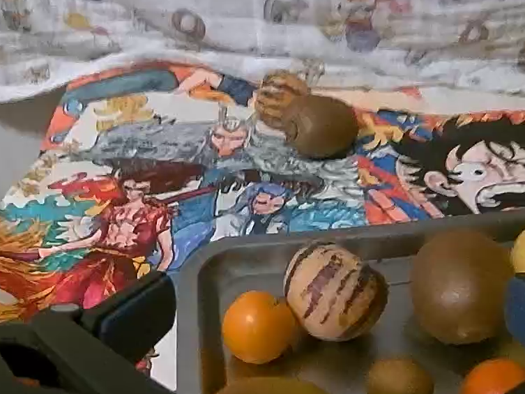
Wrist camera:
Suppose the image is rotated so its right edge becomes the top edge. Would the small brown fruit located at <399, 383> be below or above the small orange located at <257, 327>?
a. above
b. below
a
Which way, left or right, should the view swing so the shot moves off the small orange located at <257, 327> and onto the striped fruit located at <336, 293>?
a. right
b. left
a
